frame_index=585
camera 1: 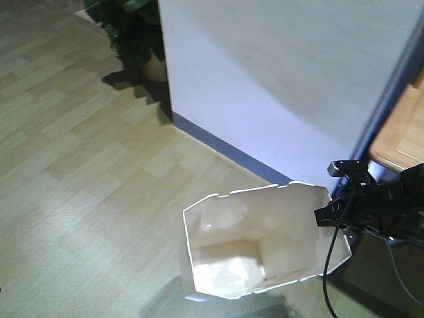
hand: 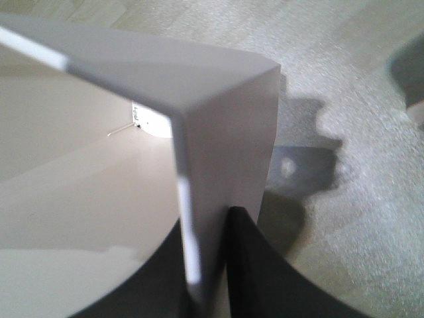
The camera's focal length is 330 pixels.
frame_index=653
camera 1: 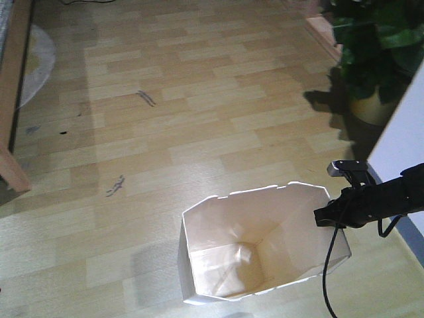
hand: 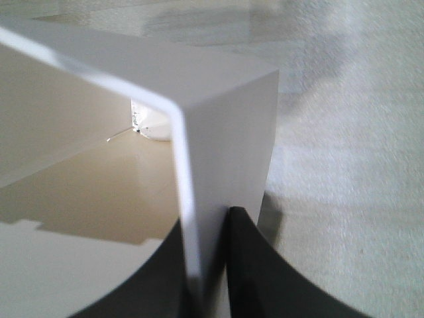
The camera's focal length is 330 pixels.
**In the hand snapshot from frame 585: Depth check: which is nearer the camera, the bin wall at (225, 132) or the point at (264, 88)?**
the bin wall at (225, 132)

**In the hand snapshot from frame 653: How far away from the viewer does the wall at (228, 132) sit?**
roughly 10.4 cm

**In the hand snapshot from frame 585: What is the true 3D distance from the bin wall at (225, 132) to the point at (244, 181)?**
roughly 5.1 cm

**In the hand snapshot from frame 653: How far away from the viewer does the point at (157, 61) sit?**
roughly 11.1 cm

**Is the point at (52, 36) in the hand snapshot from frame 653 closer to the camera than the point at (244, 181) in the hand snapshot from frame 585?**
yes

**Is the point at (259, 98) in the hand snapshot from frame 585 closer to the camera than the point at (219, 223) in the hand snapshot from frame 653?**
no

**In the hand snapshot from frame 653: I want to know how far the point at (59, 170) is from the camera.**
roughly 42.4 cm

